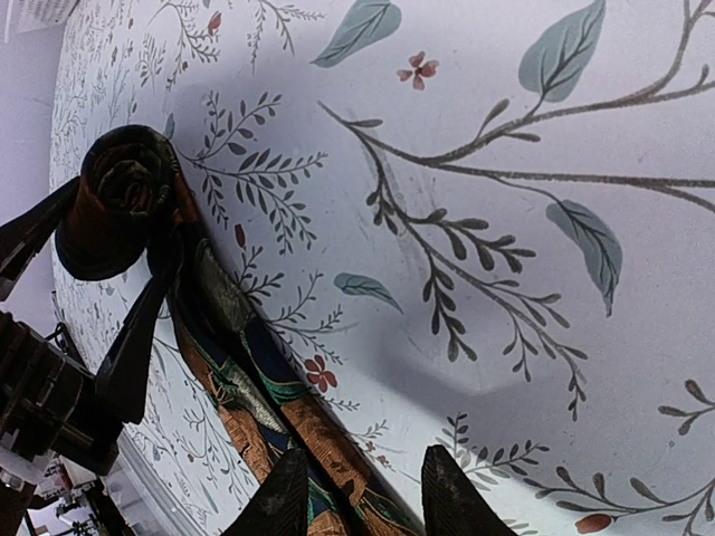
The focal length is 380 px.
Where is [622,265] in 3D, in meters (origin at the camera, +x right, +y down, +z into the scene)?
(0.057, 0.000, 0.069)

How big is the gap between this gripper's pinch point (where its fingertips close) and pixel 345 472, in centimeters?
3.7

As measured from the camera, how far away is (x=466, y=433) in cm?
9.8

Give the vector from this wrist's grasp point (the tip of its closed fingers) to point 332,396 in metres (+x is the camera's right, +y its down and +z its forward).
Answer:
(-0.011, -0.006, 0.035)

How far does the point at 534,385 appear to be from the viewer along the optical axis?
85mm

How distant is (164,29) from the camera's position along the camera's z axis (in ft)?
0.576

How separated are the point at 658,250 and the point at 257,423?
0.150 metres

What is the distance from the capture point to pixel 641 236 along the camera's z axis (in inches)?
2.59

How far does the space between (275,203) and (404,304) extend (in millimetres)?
60

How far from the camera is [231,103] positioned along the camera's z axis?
141 mm

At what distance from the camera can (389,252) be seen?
106 mm

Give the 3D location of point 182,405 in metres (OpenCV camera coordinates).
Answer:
(-0.114, 0.091, 0.217)

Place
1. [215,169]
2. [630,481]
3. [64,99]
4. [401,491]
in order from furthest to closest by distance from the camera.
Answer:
[64,99] > [215,169] > [401,491] > [630,481]

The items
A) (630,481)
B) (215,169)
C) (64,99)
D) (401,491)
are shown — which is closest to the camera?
(630,481)

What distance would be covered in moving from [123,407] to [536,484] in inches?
6.00

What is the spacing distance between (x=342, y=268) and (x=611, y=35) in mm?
98

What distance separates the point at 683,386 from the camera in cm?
6.2

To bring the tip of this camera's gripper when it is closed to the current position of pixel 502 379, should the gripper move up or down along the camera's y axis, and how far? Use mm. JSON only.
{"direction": "up", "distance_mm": 23}

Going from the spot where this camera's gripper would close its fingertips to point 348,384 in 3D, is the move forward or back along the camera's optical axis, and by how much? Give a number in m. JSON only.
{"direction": "forward", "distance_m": 0.030}

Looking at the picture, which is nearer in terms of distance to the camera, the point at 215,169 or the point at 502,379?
the point at 502,379

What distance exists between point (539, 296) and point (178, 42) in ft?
0.679

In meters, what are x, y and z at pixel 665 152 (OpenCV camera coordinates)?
(0.064, -0.024, 0.060)

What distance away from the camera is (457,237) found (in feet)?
0.305

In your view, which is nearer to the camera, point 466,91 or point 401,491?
point 466,91

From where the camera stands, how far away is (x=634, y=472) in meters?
0.069

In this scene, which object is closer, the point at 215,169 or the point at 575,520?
the point at 575,520
